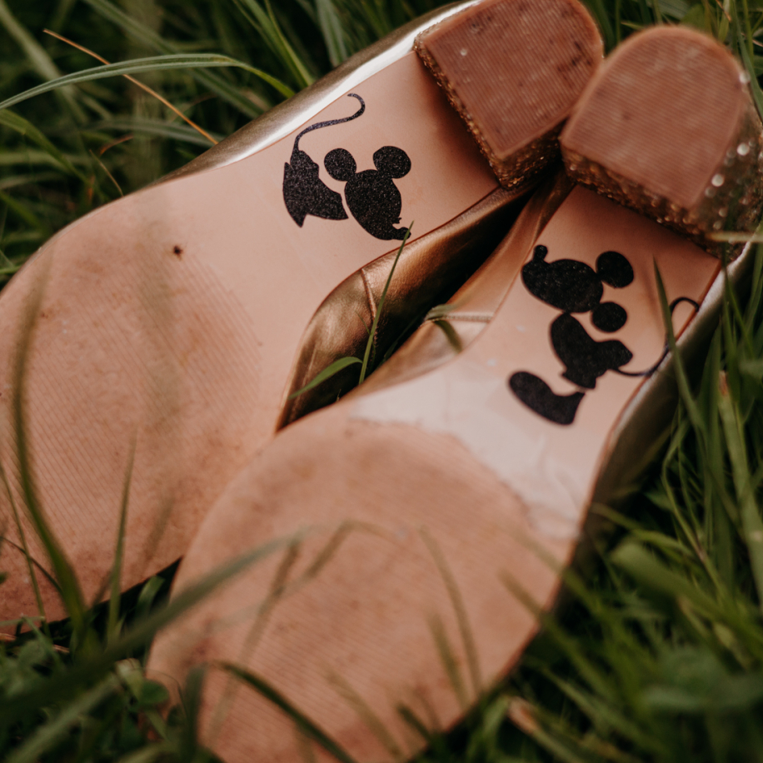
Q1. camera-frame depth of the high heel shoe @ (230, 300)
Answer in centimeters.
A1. 23.9cm

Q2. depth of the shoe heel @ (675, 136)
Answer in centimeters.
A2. 21.7cm

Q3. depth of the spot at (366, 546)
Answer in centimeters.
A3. 20.5cm

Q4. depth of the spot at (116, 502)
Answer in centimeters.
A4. 23.3cm

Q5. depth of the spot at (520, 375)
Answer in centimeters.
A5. 22.6cm

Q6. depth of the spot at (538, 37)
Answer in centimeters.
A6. 23.8cm

